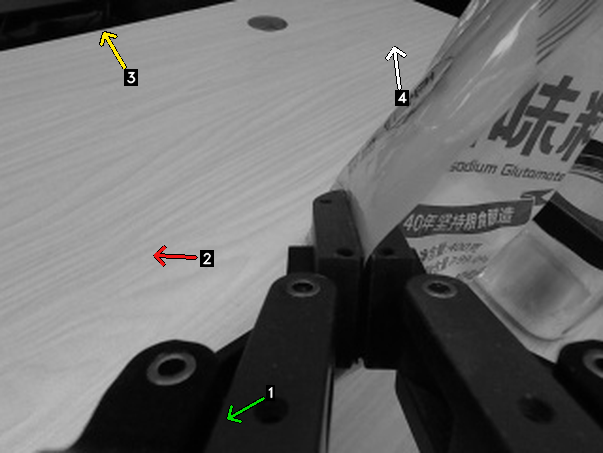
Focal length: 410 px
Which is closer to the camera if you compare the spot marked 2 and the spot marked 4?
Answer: The spot marked 2
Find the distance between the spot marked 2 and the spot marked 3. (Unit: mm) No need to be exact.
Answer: ~335 mm
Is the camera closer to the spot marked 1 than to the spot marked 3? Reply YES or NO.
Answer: YES
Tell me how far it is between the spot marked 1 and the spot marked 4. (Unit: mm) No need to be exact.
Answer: ~512 mm
